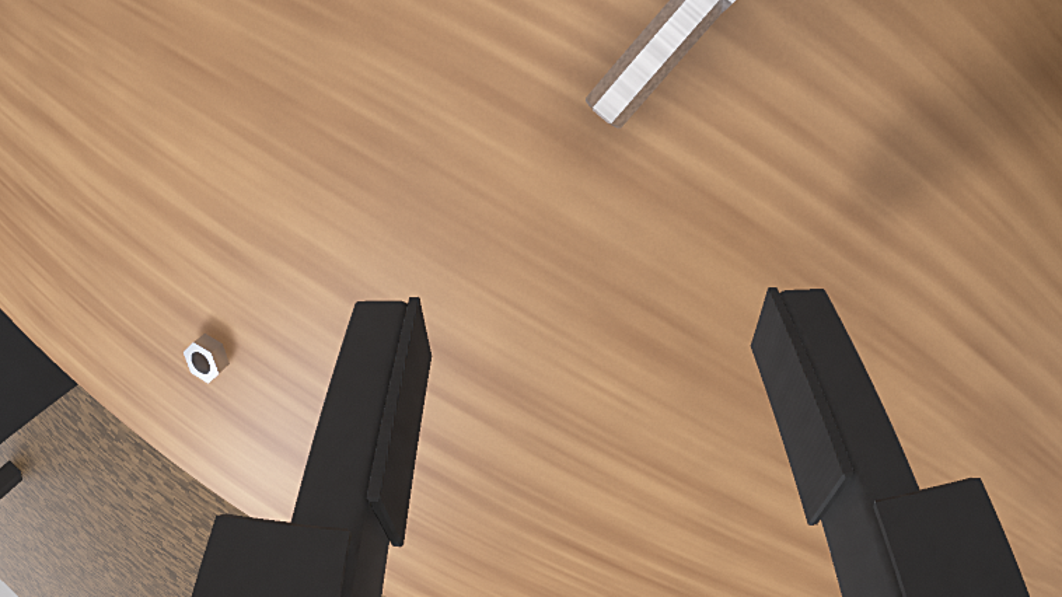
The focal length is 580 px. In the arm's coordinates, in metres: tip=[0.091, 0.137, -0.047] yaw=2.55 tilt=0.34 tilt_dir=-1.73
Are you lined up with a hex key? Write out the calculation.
Hex key: at (670, 24)
Going straight down, the gripper lands at: (603, 269)
Offset right in the image: about 0.014 m
Offset up in the image: about 0.056 m
Image right, in the arm's axes = (cos(yaw), sin(yaw)) = (cos(2.55), sin(2.55)) = (-0.830, 0.558)
Image up, in the arm's axes = (-sin(yaw), cos(yaw)) = (-0.558, -0.830)
Move = offset right * image right + offset up * image up = 0.014 * (-0.830, 0.558) + 0.056 * (-0.558, -0.830) = (-0.043, -0.039) m
Goal = tip + move = (0.091, 0.137) + (-0.043, -0.039) = (0.048, 0.098) m
Length of the move = sqrt((-0.043)^2 + (-0.039)^2) = 0.058 m
Lined up (within 0.02 m)? 0.058 >= 0.02, so no
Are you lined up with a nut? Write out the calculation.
Nut: at (212, 352)
Going straight down, the gripper lands at: (603, 269)
Offset right in the image: about -0.118 m
Offset up in the image: about -0.029 m
Image right, in the arm's axes = (cos(yaw), sin(yaw)) = (cos(2.55), sin(2.55)) = (-0.830, 0.558)
Image up, in the arm's axes = (-sin(yaw), cos(yaw)) = (-0.558, -0.830)
Move = offset right * image right + offset up * image up = -0.118 * (-0.830, 0.558) + (-0.029) * (-0.558, -0.830) = (0.114, -0.042) m
Goal = tip + move = (0.091, 0.137) + (0.114, -0.042) = (0.205, 0.095) m
Length of the move = sqrt(0.114^2 + (-0.042)^2) = 0.121 m
Lined up (within 0.02 m)? 0.121 >= 0.02, so no
